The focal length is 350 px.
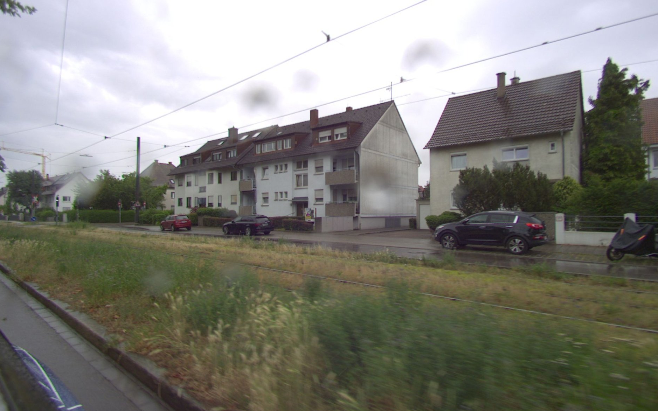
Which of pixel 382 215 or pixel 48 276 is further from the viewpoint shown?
pixel 382 215

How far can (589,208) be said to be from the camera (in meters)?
16.0

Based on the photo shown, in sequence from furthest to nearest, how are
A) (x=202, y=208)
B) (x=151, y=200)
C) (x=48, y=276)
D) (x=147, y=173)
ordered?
1. (x=147, y=173)
2. (x=151, y=200)
3. (x=202, y=208)
4. (x=48, y=276)

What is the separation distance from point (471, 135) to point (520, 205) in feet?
27.3

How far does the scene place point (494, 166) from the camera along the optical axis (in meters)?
19.1

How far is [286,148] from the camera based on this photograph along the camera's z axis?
36950 mm

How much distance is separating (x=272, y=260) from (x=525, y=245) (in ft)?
34.2

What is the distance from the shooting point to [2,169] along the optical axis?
888 inches

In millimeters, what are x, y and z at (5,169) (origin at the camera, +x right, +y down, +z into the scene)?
(-21292, -2269, 22582)

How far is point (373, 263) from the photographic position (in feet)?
37.8

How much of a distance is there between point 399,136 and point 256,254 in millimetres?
24930

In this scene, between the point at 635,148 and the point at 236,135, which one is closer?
the point at 635,148

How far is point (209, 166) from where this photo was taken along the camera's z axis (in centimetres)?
4434

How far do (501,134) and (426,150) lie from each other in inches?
195

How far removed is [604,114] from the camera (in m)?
23.4

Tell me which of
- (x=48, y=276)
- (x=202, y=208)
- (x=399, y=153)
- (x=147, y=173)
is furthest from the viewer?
(x=147, y=173)

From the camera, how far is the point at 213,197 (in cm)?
4227

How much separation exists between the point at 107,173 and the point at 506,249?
2535 inches

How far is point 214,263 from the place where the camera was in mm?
10964

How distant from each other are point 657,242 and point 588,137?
1691 centimetres

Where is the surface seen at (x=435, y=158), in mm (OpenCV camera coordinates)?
(7696, -3345, 25476)

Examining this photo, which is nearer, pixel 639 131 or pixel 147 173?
pixel 639 131

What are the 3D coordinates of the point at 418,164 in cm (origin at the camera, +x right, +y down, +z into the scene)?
(982, -440, 3854)
